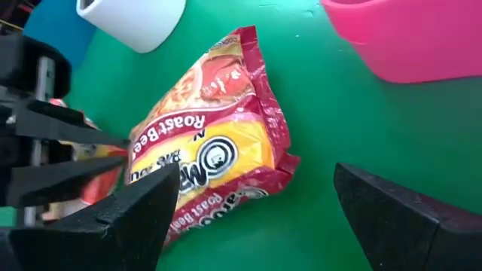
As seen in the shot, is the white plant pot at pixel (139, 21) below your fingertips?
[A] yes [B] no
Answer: B
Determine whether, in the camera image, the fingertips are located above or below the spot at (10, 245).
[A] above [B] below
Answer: A
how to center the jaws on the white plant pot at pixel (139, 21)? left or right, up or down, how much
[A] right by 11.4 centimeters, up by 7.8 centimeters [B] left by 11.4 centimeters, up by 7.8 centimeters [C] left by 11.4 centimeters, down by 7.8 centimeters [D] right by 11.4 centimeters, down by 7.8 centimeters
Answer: B
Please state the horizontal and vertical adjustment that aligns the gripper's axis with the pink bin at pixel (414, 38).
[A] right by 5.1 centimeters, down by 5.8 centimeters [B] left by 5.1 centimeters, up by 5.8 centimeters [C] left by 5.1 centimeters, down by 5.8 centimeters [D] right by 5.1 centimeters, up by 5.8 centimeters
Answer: D
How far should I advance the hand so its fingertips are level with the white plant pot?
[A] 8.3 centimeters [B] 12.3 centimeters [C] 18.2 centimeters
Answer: C
